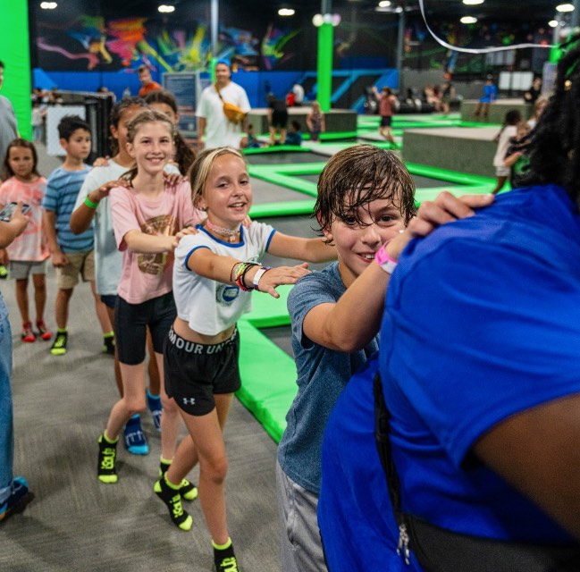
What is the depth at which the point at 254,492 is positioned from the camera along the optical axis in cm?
275

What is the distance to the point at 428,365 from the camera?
2.17 feet

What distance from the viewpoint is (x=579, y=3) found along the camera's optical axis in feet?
38.4

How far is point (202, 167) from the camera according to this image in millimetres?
2197

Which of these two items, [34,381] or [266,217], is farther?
[266,217]

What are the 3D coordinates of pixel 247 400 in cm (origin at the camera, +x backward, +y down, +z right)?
(-342, 57, -21)

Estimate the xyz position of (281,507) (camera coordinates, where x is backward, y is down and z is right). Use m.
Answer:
(-1.46, 0.47, -0.02)

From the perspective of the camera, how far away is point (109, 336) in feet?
13.5

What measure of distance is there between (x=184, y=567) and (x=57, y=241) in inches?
91.1

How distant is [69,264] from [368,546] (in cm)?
354

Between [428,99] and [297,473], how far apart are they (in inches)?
981

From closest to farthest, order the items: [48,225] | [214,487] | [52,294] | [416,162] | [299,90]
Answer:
[214,487]
[48,225]
[52,294]
[416,162]
[299,90]

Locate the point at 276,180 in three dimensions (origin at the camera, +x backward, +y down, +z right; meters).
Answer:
(-9.64, -1.47, -0.19)

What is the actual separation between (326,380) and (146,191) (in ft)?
5.82

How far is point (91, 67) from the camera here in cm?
2433

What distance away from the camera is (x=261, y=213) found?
6.93 m

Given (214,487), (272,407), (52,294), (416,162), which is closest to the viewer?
(214,487)

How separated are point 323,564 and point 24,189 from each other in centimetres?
360

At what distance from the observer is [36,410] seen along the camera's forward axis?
3.46 m

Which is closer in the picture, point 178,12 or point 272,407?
point 272,407

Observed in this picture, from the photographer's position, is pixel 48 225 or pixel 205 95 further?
pixel 205 95

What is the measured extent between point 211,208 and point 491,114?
17.1 m

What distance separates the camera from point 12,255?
4.29 meters
